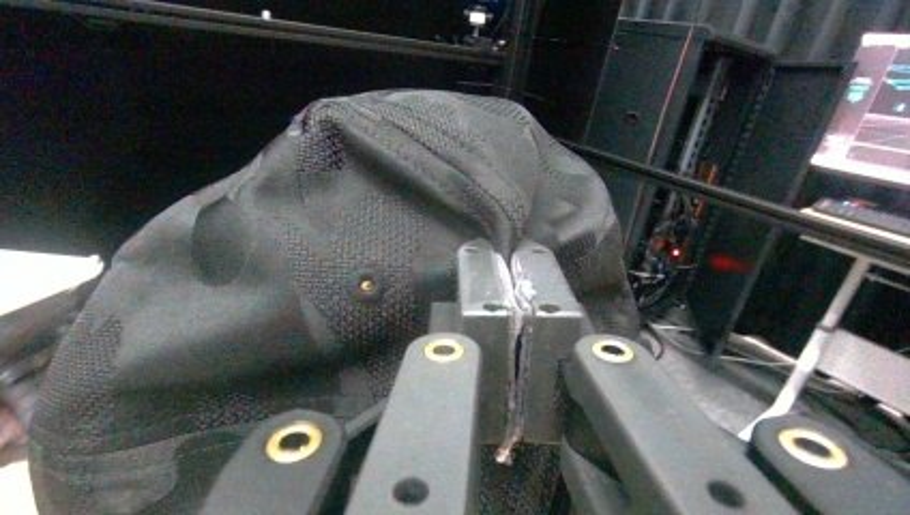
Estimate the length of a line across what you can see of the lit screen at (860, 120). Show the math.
Real size ~ 36.3 cm
Endpoints: (860, 46), (860, 177)
Size in the image = 177 - 46 = 131 px
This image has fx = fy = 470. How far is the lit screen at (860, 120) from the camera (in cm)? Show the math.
Distance from the camera = focal length * real size / size in the image = 470 * 36.3 / 131 = 130.2 cm
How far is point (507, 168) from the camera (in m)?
0.156
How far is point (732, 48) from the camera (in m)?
1.535
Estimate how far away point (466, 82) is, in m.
1.406
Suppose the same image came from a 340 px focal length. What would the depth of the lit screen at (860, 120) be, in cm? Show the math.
Distance from the camera = focal length * real size / size in the image = 340 * 36.3 / 131 = 94.2 cm
